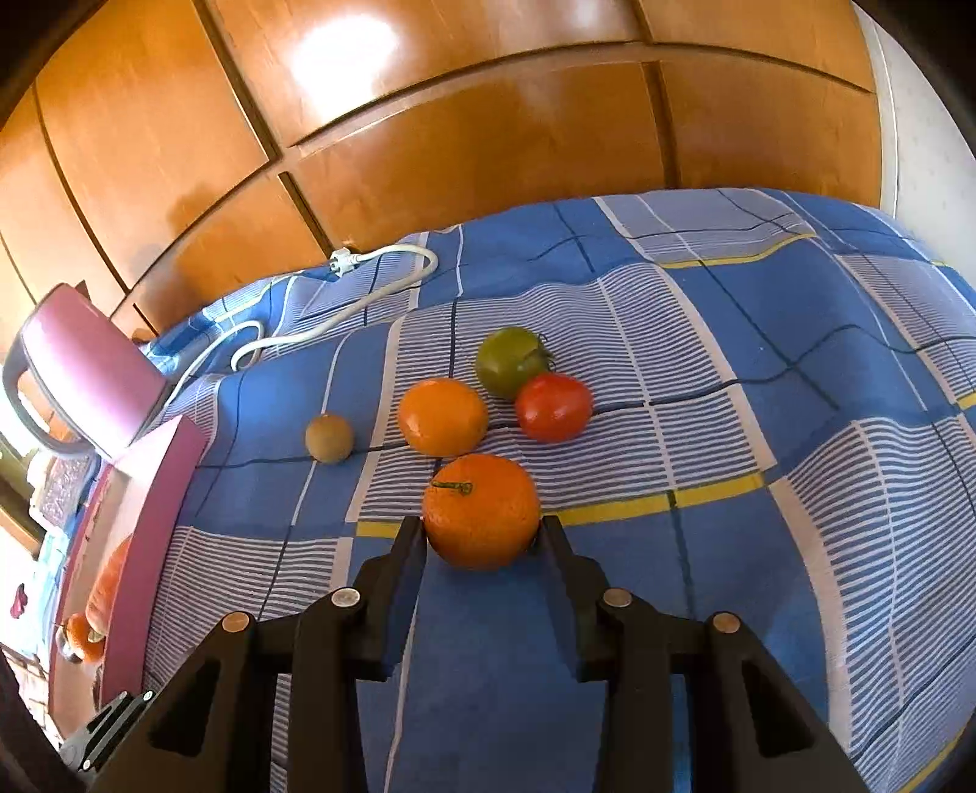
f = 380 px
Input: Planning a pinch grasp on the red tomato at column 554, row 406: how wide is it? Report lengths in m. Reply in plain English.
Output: It measures about 0.030 metres.
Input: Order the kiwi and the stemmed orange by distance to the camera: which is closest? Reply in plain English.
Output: Going with the stemmed orange.
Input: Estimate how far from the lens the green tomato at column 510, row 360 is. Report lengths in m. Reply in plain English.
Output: Depth: 0.159 metres.
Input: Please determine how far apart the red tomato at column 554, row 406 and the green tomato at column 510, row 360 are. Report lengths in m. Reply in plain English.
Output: Looks like 0.031 metres.
